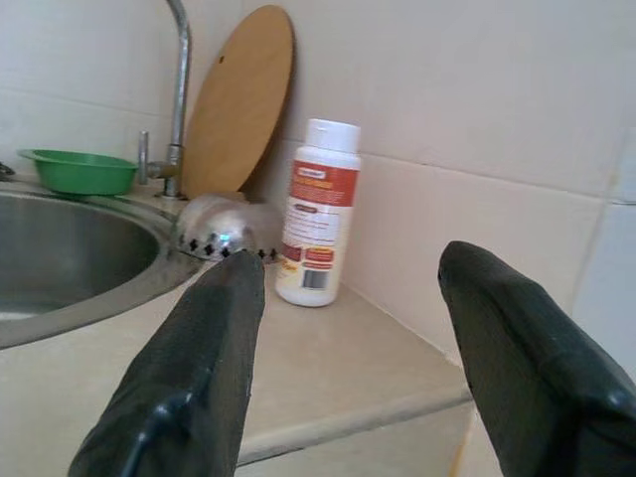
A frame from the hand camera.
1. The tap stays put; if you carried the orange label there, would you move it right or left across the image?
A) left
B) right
A) left
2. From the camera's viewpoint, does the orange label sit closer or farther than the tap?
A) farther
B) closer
B) closer
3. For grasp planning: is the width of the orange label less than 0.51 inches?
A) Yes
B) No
B) No
